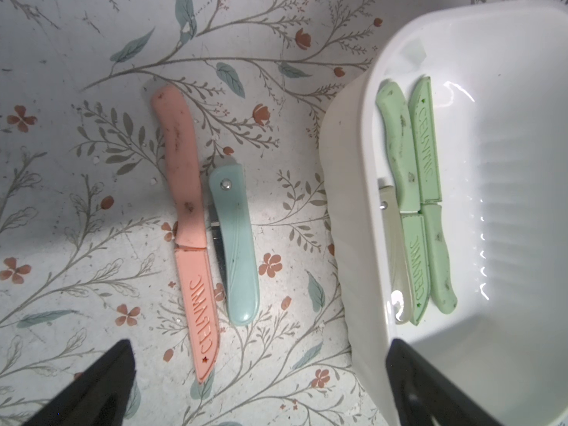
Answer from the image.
<question>Find the gripper displacement, left-right and up-down in the camera view, that aligns it with the pink knife at pixel column 186, row 200. I need it in centimeters. Answer in a sentence.</question>
<answer>To center the pink knife at pixel column 186, row 200 on the tool axis, the gripper moves 4.2 cm left and 2.4 cm up.</answer>
<question>How far off are the gripper fingertips from the folding knife at pixel column 236, row 246 (centimeters)? Answer in a sentence.</question>
<answer>The gap from the gripper tips to the folding knife at pixel column 236, row 246 is around 7.0 cm.</answer>
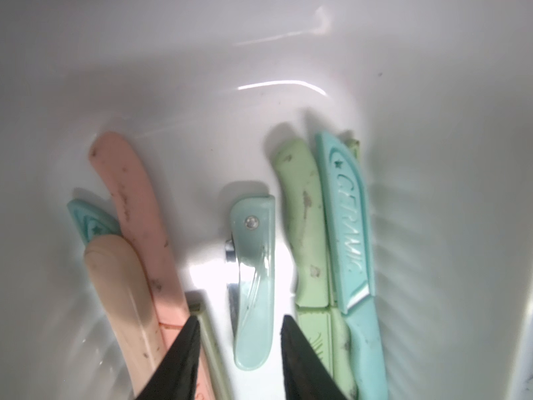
<question>Find the gripper displacement, left-right and up-down in the camera view, that aligns it with the glossy white storage box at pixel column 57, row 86. I need it in centimeters. Answer in a sentence.</question>
<answer>To center the glossy white storage box on the tool axis, the gripper moves 7.2 cm left and 8.6 cm up.</answer>
<question>How far off are the gripper fingertips from the fruit knife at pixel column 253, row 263 (centimeters)? Answer in a sentence.</question>
<answer>The gap from the gripper tips to the fruit knife is around 2.9 cm.</answer>
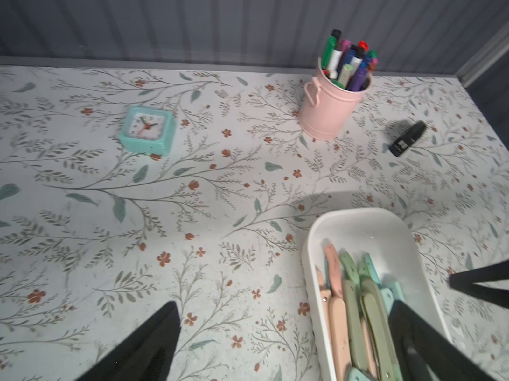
<question>Find the gripper displacement, left-right and up-down in the camera view, that aligns it with the teal clock at pixel column 147, row 130. I need it in centimeters. Answer in a sentence.</question>
<answer>To center the teal clock at pixel column 147, row 130 on the tool axis, the gripper moves 20.2 cm left and 1.9 cm up.</answer>
